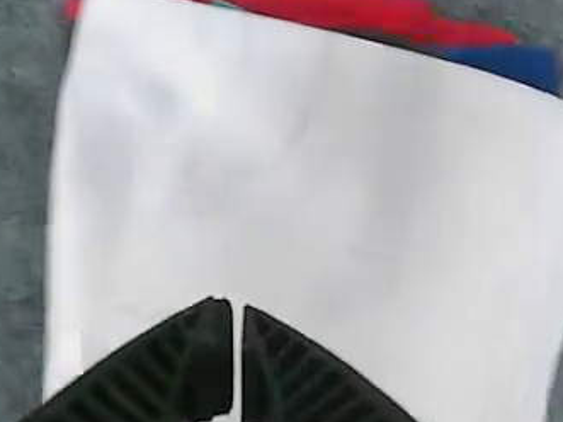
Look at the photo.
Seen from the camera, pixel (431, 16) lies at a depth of 13.5 inches.
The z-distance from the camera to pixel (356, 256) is 12.0 inches.
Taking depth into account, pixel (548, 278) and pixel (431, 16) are 5.0 inches apart.
